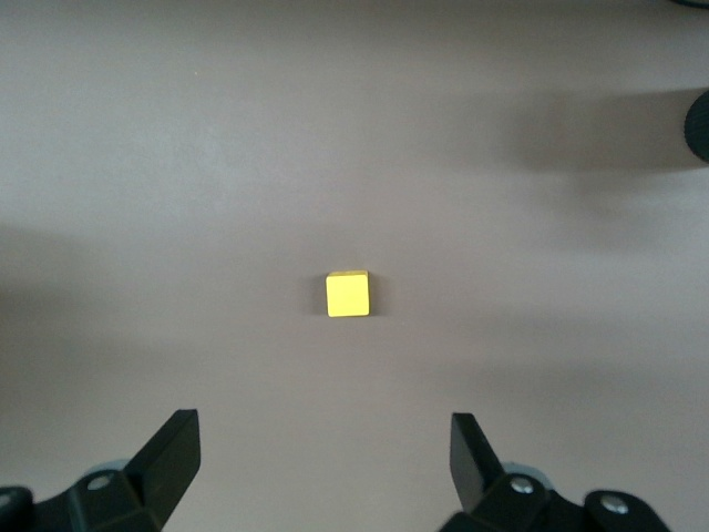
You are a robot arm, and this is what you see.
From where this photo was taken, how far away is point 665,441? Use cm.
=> I'd say 56.8 centimetres.
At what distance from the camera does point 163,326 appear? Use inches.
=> 23.1 inches or so.
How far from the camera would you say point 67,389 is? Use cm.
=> It's about 60.4 centimetres away.
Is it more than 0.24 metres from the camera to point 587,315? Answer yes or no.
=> yes
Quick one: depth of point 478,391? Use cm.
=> Roughly 57.4 centimetres.
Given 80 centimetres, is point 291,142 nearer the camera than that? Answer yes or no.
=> yes
